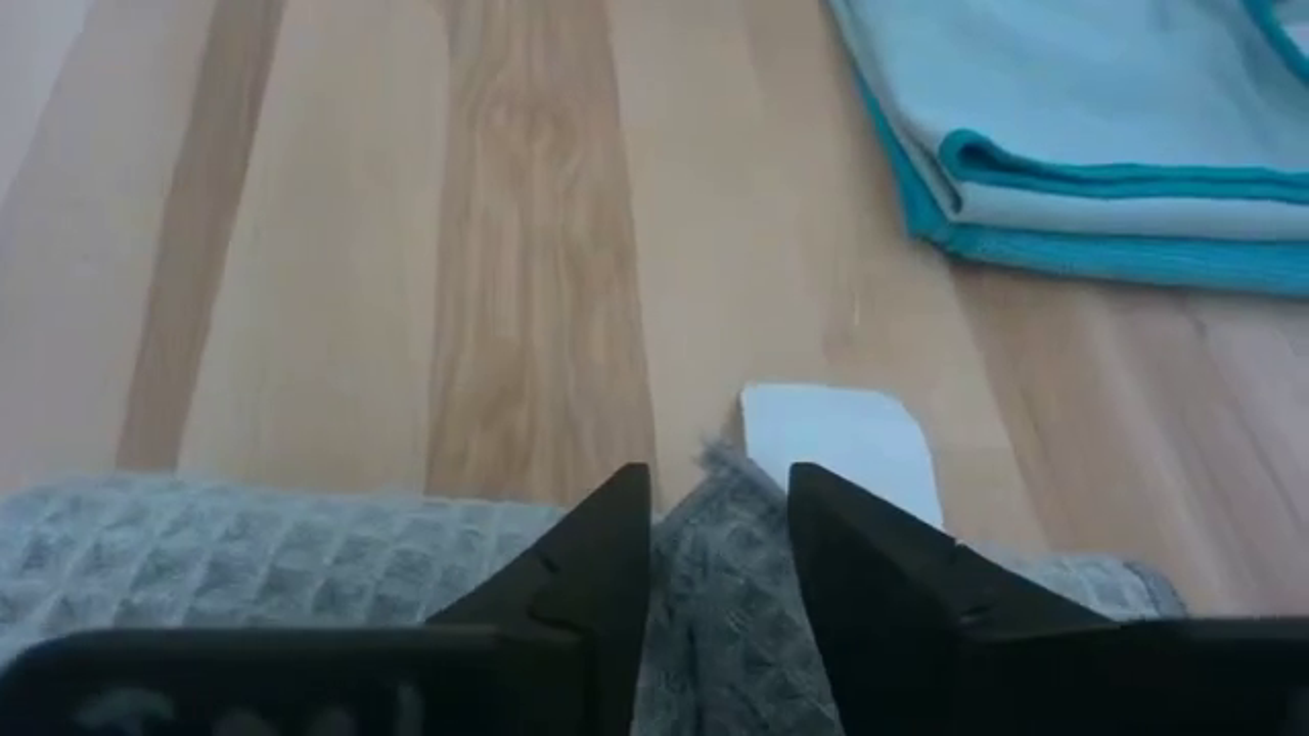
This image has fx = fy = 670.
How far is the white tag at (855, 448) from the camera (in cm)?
15.4
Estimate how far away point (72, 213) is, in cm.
14.0
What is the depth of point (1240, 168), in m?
0.195
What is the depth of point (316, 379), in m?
0.133
